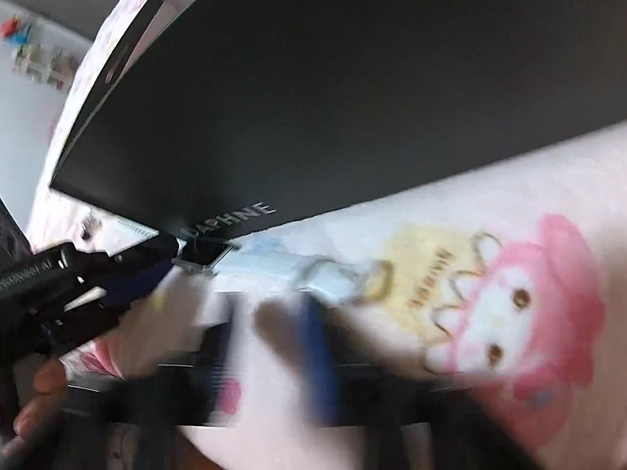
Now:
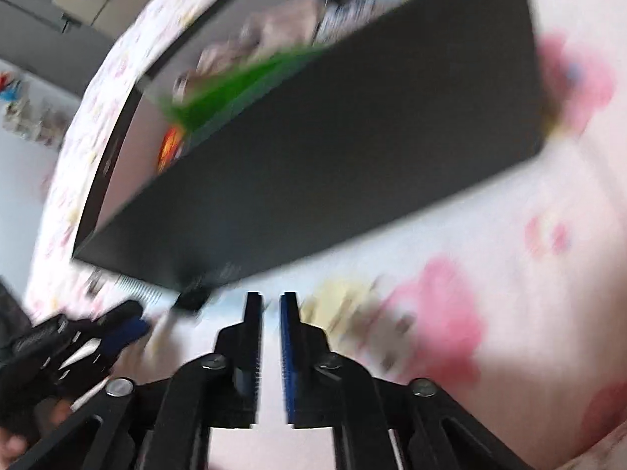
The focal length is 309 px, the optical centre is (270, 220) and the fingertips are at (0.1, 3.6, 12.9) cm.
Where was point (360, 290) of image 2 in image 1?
[458, 246]
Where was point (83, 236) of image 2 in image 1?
[64, 154]
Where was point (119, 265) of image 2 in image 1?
[115, 195]
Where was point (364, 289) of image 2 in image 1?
[466, 245]
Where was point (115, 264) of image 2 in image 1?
[111, 194]
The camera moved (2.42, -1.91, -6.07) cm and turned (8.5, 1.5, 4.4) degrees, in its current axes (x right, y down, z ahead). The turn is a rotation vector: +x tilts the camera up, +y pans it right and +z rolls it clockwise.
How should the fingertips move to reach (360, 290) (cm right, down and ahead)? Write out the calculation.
Match in image 1: (458, 246)
Lens distortion: too large to triangulate
Estimated depth ~ 17.2 cm
Right of the camera ~ 5.3 cm
Down from the camera ~ 4.1 cm
Offset = (right, down, depth) - fingertips = (5.3, 4.1, 17.2) - (0.1, 3.6, 12.9) = (5.2, 0.5, 4.3) cm
Would closing now pinch that exact spot? no
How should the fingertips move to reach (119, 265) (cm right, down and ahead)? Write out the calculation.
Match in image 1: (115, 195)
Lens distortion: too large to triangulate
Estimated depth ~ 21.8 cm
Right of the camera ~ -11.7 cm
Down from the camera ~ 3.5 cm
Offset = (right, down, depth) - fingertips = (-11.7, 3.5, 21.8) - (0.1, 3.6, 12.9) = (-11.8, -0.1, 8.9) cm
Would closing now pinch that exact spot? no
